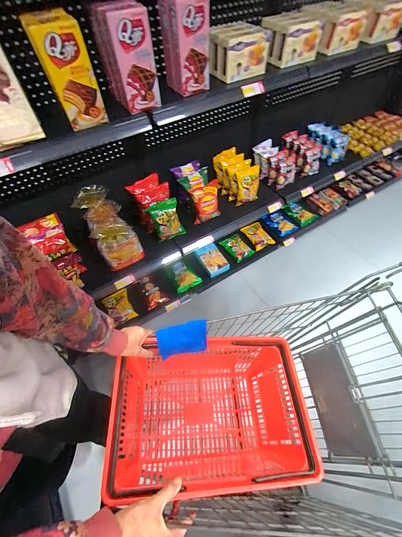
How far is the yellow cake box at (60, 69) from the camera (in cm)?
62.4
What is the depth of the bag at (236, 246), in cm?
147.7
